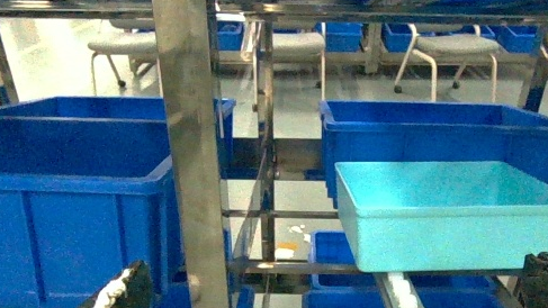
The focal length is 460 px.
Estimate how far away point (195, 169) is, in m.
0.383
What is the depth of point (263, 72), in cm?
99.5
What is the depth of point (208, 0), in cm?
32.0
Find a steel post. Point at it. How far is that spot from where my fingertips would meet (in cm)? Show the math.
Where the fingertips would meet: pixel (341, 274), depth ≈ 10.0 cm
Steel post: pixel (196, 207), depth ≈ 40.0 cm
Forward = object depth − fingertip depth = 40.0 − 10.0 = 30.0 cm
Right of the fingertips ≈ -10.1 cm
Down from the fingertips ≈ 0.9 cm
Straight-line distance = √(forward² + right² + down²) = √(30.0² + (-10.1)² + 0.9²) = 31.7 cm
